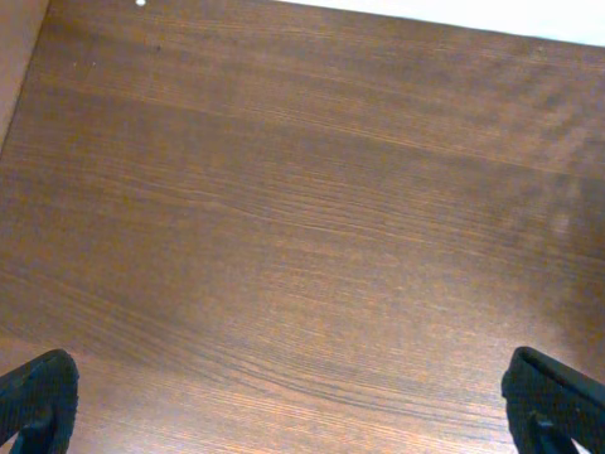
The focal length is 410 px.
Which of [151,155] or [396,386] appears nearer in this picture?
[396,386]

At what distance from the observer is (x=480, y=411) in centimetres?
38.5

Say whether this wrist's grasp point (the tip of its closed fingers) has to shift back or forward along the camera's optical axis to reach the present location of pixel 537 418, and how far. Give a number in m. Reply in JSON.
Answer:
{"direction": "back", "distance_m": 0.020}

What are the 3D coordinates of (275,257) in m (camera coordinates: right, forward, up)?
(-0.028, 0.422, -0.032)

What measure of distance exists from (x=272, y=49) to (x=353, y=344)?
333 millimetres

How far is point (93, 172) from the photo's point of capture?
1.476 feet

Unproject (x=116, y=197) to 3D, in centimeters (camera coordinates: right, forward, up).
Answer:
(-20.1, 44.3, 3.2)

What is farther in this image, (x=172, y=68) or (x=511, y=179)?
(x=172, y=68)

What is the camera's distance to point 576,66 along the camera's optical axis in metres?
0.437

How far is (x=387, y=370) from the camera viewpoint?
396 millimetres

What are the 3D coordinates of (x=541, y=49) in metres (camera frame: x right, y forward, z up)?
(0.262, 0.443, 0.194)

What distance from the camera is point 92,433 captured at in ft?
1.320

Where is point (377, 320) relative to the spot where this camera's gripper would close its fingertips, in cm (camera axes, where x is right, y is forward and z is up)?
(7.4, 31.0, -5.9)

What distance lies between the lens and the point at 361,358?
0.400 metres

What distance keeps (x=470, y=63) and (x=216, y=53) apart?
284mm

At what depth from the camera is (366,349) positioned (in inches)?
15.77

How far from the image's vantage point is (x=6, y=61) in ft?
1.454

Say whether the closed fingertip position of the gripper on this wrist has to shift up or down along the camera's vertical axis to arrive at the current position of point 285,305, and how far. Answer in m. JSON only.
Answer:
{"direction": "down", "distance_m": 0.045}

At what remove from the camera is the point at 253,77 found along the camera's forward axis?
18.03 inches

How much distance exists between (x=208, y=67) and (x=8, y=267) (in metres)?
0.308

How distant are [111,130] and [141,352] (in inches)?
9.60

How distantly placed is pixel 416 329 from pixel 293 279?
0.132 metres

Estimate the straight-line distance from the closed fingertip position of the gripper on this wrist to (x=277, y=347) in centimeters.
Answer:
32.4

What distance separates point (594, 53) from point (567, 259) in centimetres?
22.9

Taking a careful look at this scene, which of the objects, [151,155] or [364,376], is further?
[151,155]
